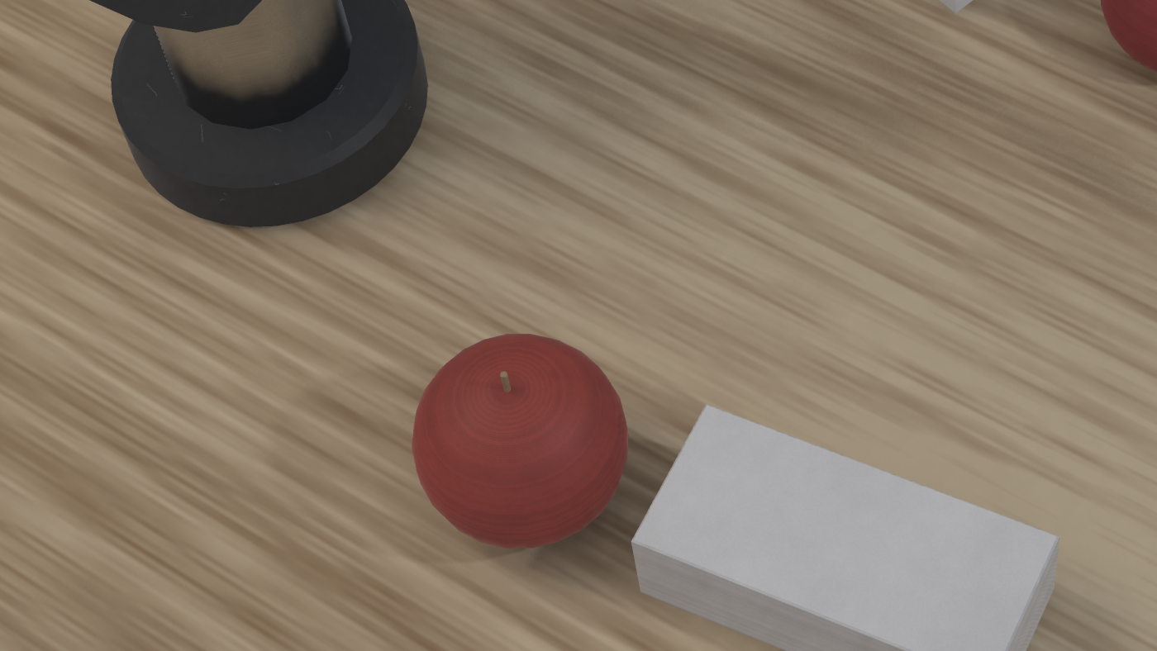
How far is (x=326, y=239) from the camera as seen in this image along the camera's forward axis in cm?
105.5

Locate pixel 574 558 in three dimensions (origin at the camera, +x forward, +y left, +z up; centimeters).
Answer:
(96.3, 0.1, -8.7)

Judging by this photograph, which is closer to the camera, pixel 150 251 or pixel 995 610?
pixel 995 610

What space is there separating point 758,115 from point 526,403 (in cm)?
21.0

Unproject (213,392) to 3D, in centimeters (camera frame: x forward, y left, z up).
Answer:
(102.1, 14.4, -2.6)

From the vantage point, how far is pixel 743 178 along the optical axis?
1050mm

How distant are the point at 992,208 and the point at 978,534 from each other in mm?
174

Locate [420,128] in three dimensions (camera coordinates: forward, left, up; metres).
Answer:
(1.081, 0.066, 0.082)

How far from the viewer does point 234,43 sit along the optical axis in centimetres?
100.1

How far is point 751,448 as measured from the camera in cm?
93.4

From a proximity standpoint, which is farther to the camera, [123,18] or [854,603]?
[123,18]

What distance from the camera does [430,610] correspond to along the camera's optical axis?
958 mm

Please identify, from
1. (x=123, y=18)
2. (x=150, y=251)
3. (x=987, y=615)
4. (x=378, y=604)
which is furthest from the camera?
(x=123, y=18)

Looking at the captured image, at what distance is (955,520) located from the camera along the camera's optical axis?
0.909 m

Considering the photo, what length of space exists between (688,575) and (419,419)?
0.113 meters

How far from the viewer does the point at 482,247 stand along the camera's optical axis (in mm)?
1045

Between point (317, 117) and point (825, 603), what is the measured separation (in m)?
0.302

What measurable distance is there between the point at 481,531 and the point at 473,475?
26 mm

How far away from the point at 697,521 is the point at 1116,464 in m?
0.164

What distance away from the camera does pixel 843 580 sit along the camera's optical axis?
901mm

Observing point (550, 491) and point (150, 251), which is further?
point (150, 251)

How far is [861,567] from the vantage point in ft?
2.962

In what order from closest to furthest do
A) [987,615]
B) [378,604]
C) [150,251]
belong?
[987,615], [378,604], [150,251]
